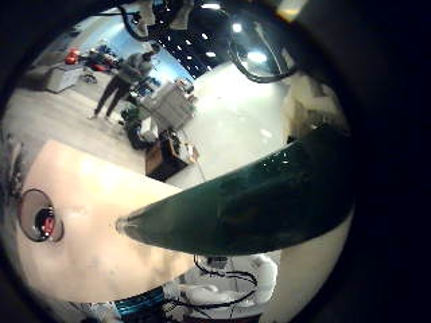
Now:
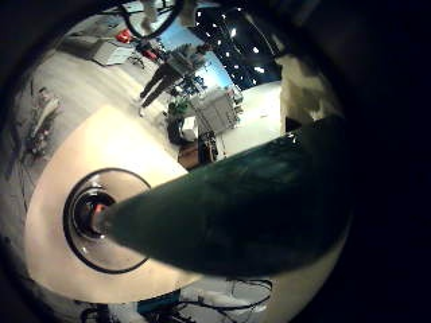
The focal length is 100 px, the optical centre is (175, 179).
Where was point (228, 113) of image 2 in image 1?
[182, 105]
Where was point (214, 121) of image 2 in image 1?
[171, 116]
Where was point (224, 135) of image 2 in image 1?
[184, 127]
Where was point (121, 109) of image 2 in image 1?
[81, 131]
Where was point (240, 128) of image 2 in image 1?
[199, 116]
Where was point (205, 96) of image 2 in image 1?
[157, 94]
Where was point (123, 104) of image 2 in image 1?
[80, 125]
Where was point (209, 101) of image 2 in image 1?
[161, 98]
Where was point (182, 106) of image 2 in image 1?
[134, 112]
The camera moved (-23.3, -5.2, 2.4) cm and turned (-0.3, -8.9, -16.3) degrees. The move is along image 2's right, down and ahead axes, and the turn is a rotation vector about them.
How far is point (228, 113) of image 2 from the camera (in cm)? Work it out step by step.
Same point in image 1: (182, 105)
Lens distortion: too large to triangulate
Estimated depth ≈ 168.7 cm
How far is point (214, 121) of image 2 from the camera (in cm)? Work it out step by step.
Same point in image 1: (171, 116)
Lens distortion: too large to triangulate
Estimated depth ≈ 191.1 cm
